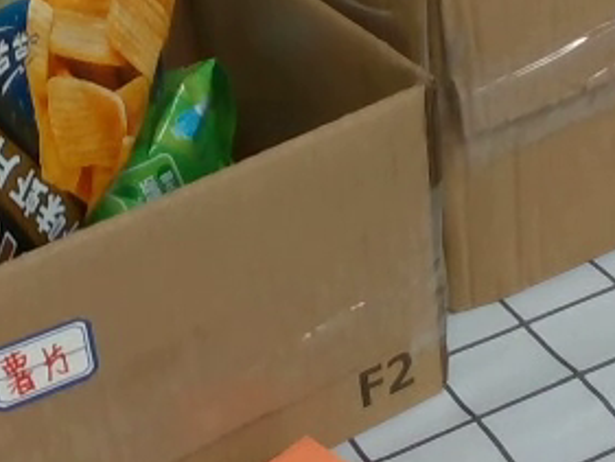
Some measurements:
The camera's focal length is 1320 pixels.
The 3D distance between the spot at pixel <366, 51> and the spot at pixel <20, 1> comes to 129 mm.
The estimated depth of the spot at pixel <476, 222> from the camera is 562 mm.
Seen from the camera, the spot at pixel <20, 1> lies at a depth of 448 mm.
Between the spot at pixel <7, 401> and the spot at pixel <576, 82>, the one closer to the camera is the spot at pixel <7, 401>.
The range from the camera to the spot at pixel <366, 51> is 494 mm.
The distance of the spot at pixel <233, 101> from the spot at pixel <7, 401> is about 179 mm.
From where the picture was taken, the spot at pixel <130, 414> is about 465 mm away.
Along the camera's viewing axis, the spot at pixel <233, 101> is 555 mm out.
